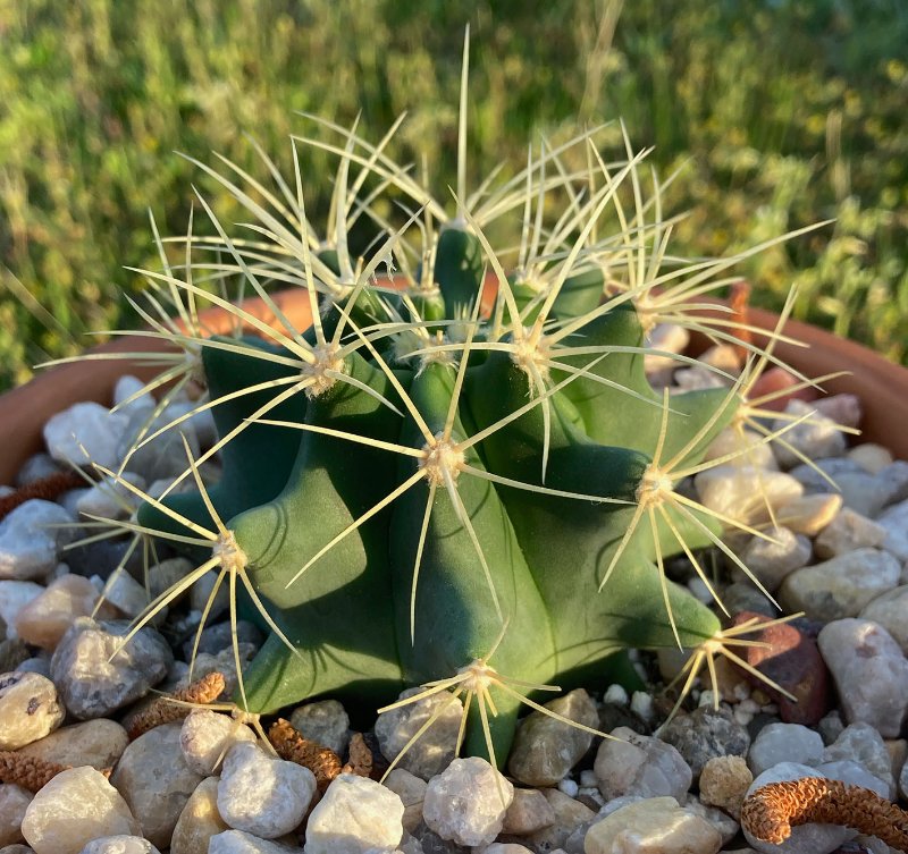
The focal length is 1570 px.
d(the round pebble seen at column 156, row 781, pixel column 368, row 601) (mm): 45
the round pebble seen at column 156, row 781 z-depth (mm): 251
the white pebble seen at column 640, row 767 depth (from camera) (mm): 252
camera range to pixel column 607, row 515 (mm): 237
